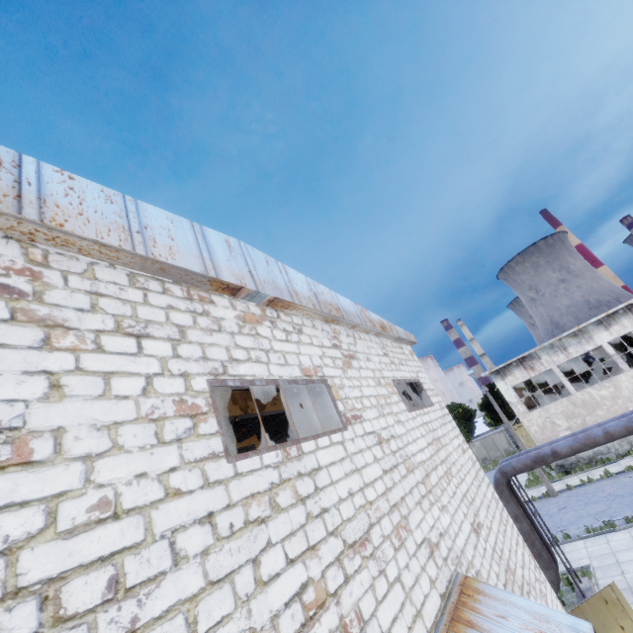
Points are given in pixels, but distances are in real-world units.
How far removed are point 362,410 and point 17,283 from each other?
582 cm

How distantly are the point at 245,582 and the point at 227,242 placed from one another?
4821 mm

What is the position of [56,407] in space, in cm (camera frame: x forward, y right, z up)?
(261, -214, -76)

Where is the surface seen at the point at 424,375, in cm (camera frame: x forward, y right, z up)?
(1248, 427, -232)

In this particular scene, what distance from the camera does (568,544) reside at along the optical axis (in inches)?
653

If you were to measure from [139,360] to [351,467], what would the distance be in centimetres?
373

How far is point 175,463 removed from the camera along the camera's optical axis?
3.10 metres

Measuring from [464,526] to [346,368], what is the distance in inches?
182

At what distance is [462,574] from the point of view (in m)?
5.94

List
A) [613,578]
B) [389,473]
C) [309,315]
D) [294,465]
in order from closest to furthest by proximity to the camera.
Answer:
[294,465]
[389,473]
[309,315]
[613,578]

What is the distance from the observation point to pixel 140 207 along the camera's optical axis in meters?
4.42

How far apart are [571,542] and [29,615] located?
23.4 meters

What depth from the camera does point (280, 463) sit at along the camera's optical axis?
4.14 metres

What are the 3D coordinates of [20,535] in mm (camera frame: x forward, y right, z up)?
(2070, -1938, -1433)

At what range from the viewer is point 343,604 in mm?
3666

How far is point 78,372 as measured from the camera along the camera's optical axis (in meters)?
2.89

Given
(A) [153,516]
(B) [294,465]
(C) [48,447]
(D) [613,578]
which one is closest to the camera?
(C) [48,447]

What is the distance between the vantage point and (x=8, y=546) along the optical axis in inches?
79.0

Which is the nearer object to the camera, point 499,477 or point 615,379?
point 499,477

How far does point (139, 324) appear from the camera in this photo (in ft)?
12.1

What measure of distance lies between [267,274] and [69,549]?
4782 mm

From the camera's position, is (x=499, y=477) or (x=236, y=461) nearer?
(x=236, y=461)

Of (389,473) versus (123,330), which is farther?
(389,473)
